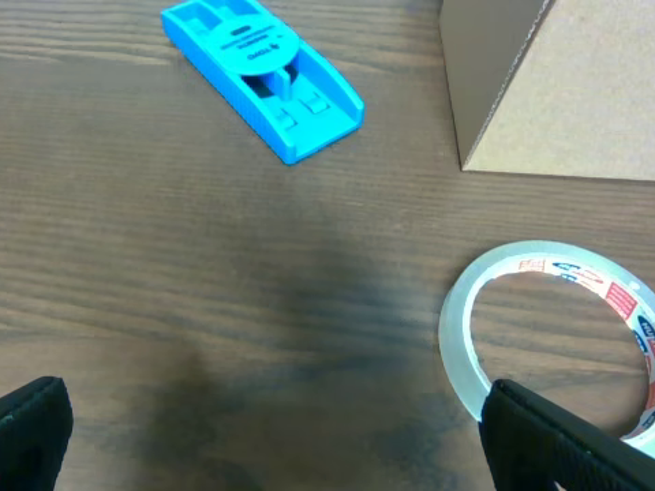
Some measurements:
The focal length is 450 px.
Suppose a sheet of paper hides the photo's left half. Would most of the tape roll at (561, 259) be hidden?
no
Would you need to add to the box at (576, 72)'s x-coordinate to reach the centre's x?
no
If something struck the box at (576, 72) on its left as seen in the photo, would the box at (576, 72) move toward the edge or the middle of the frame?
the edge
